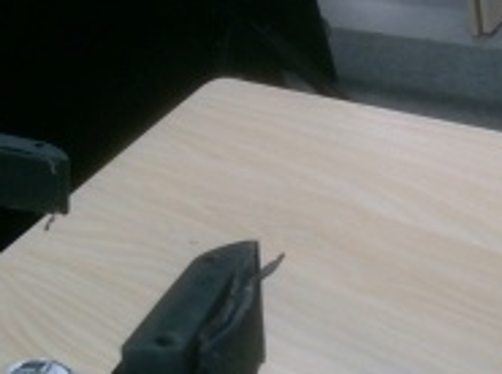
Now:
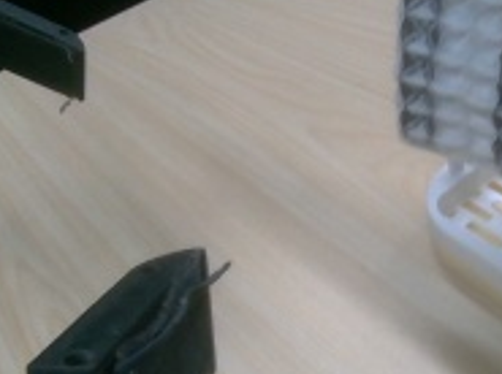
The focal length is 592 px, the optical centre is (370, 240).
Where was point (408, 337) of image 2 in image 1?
out of view
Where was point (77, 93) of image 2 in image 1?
moved
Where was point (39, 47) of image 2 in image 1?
moved
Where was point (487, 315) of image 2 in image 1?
out of view
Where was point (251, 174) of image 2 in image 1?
out of view
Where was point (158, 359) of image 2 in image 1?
on the gripper
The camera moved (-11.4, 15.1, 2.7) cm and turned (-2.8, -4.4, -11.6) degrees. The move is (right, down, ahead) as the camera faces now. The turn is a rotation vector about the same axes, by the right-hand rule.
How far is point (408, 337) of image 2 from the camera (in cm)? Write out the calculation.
Same point in image 1: out of view, so can't triangulate
Estimated depth ~ 24.9 cm
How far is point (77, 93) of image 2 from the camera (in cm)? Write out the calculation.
Same point in image 1: it moved, so can't triangulate
Estimated depth ~ 21.9 cm
